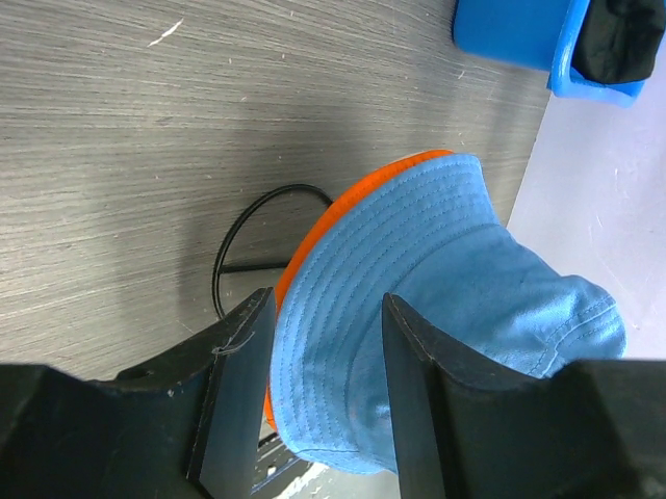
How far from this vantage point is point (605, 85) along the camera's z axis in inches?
17.68

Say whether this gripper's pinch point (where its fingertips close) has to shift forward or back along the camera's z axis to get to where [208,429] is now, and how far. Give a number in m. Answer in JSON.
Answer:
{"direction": "back", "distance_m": 0.079}

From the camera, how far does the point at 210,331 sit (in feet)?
0.336

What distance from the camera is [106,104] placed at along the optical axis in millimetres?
212

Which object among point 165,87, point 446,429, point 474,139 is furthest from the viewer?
point 474,139

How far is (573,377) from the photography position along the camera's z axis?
0.128 ft

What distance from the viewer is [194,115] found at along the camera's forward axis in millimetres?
249

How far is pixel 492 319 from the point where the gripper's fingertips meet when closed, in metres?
0.094

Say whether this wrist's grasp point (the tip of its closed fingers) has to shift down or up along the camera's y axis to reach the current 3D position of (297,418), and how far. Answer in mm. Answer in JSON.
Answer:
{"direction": "down", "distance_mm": 85}

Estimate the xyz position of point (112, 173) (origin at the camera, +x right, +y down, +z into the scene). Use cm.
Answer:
(-12.4, -4.4, 22.7)

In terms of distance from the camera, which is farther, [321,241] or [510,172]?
[510,172]

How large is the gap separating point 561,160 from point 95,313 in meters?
0.769

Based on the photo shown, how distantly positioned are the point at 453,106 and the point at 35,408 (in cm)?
49.6

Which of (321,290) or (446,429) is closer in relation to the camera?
(446,429)

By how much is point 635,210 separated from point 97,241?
786mm

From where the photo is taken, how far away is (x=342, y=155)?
361 mm

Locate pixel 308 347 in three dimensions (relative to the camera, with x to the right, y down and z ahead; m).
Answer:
(-0.014, 0.056, 0.237)

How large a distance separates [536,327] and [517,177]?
1.950 feet

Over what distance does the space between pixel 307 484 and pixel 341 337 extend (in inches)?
16.64

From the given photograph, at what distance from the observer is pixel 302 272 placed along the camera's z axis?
0.762 feet

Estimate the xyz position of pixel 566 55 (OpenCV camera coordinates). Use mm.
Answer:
(188, -158, 324)

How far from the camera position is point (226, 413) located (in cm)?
8.3

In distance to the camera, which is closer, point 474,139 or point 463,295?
point 463,295

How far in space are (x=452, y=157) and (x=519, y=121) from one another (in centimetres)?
45.2

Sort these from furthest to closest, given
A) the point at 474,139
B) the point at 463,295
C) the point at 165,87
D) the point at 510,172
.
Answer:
the point at 510,172, the point at 474,139, the point at 165,87, the point at 463,295

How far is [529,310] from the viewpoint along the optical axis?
19.8 centimetres

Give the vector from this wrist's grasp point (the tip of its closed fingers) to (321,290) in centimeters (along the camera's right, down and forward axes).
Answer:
(-0.5, 0.5, 8.1)
